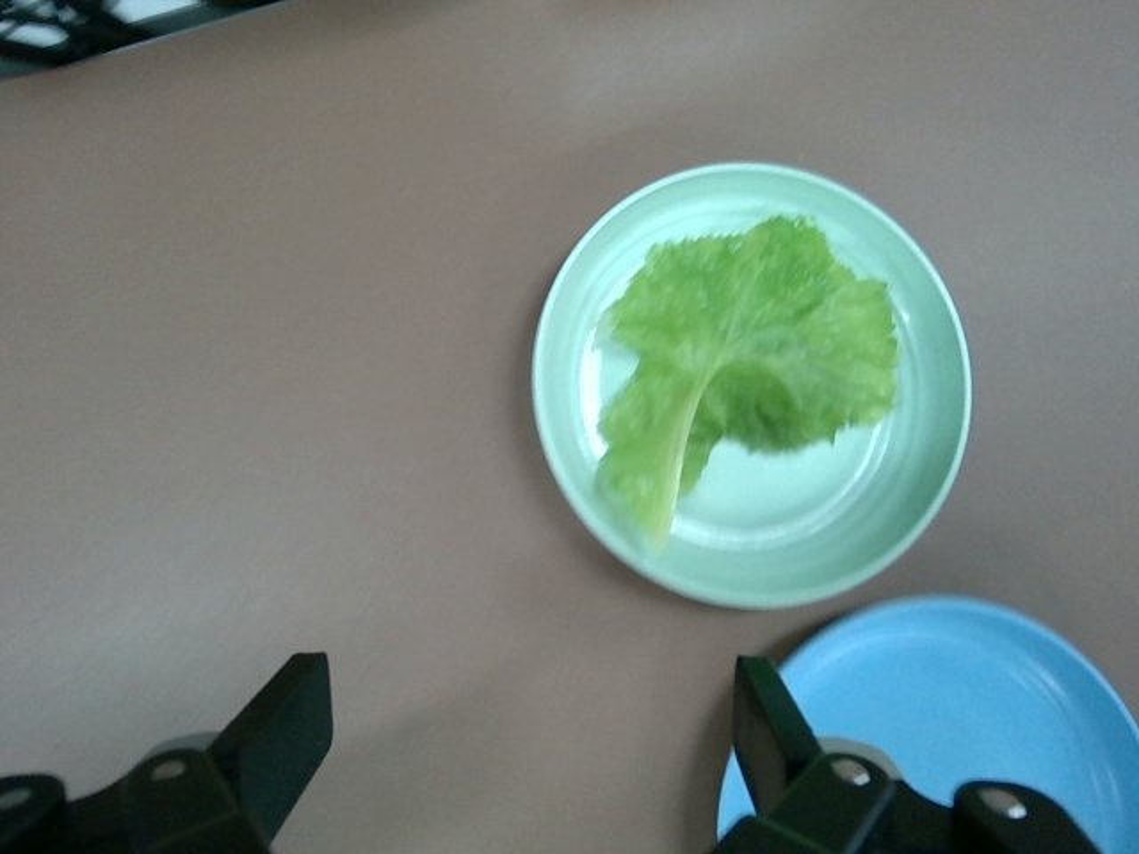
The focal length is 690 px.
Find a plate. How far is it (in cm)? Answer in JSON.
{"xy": [776, 529], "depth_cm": 31.6}
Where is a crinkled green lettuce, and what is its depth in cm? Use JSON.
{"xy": [766, 346], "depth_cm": 30.8}
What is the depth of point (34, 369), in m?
0.310
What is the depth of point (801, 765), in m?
0.112
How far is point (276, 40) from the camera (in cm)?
33.5
